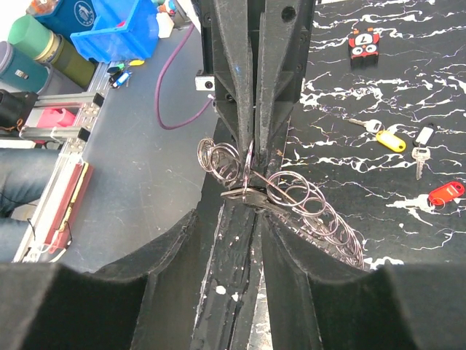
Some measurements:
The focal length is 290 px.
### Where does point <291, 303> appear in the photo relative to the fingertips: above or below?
Point <291, 303> appears below the fingertips in the photo.

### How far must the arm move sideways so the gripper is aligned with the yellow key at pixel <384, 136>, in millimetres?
Something like 251 millimetres right.

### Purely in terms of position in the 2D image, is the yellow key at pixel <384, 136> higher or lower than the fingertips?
In the 2D image, the yellow key at pixel <384, 136> appears higher than the fingertips.

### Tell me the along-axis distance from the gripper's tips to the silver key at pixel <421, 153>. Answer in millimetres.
Looks like 236 millimetres.

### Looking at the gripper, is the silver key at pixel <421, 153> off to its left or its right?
Confirmed: right.

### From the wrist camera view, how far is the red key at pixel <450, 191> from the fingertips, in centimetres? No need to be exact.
I estimate 41 centimetres.

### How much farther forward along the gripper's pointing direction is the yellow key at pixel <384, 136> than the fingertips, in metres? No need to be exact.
That'd be 0.28 metres.

